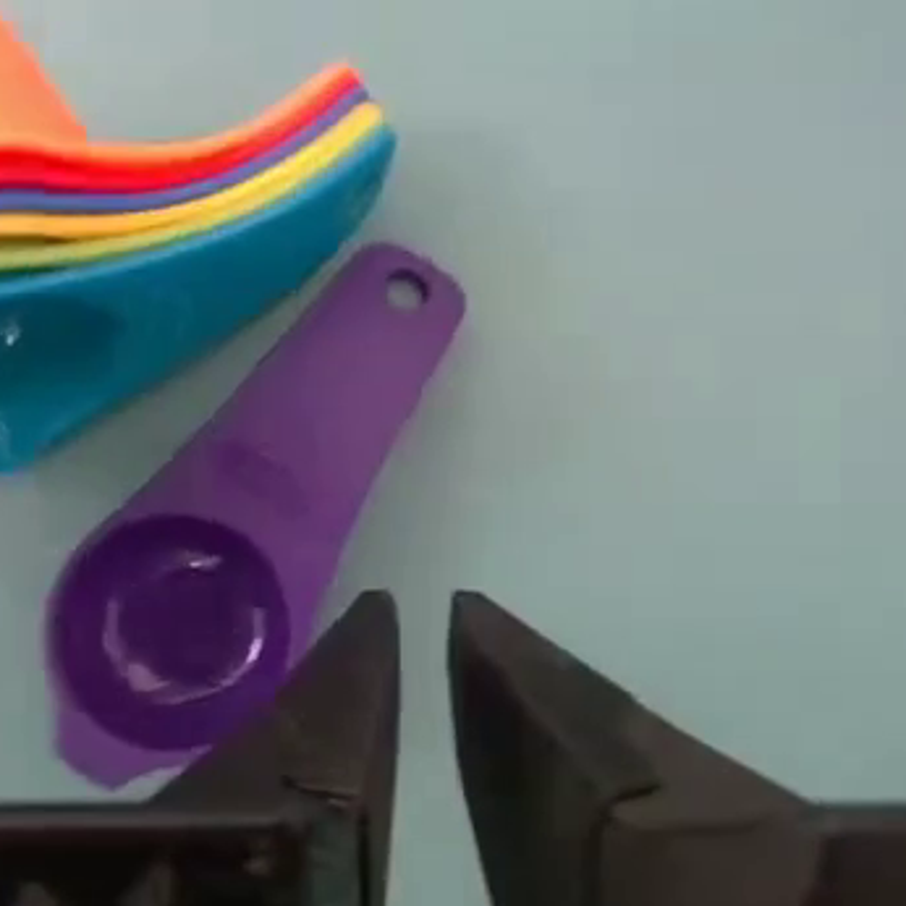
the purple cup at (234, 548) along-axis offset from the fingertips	0.080 metres.
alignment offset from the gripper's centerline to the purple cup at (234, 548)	Left by 0.036 metres and down by 0.025 metres.
